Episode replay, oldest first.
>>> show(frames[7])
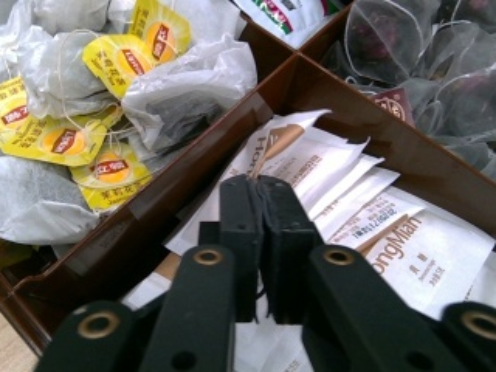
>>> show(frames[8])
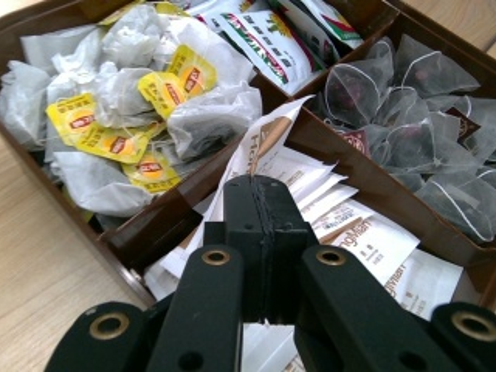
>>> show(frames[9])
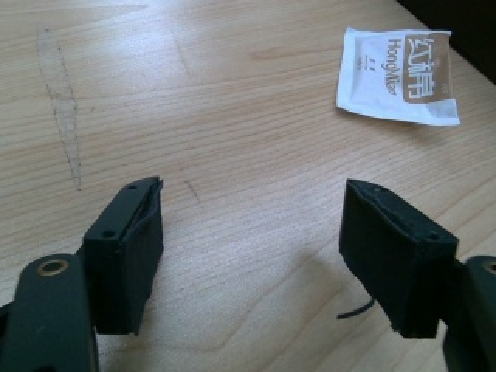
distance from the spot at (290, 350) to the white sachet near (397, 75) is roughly 131 mm
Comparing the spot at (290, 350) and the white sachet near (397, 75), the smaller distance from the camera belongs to the spot at (290, 350).
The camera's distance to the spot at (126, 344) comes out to 91 mm.
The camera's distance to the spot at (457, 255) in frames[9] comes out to 125 mm.
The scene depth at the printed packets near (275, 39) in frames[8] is 217 mm.
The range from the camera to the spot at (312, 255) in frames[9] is 115 mm.
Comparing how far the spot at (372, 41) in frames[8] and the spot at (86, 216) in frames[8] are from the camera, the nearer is the spot at (86, 216) in frames[8].
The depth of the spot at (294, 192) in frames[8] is 176 mm.
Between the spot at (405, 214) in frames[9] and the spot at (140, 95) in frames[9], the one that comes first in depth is the spot at (405, 214) in frames[9].
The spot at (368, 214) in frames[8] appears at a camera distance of 180 mm.
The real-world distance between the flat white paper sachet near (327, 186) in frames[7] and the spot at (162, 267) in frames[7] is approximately 68 mm.
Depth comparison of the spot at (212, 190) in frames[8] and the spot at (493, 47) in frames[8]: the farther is the spot at (493, 47) in frames[8].
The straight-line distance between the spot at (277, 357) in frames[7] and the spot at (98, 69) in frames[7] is 120 mm.
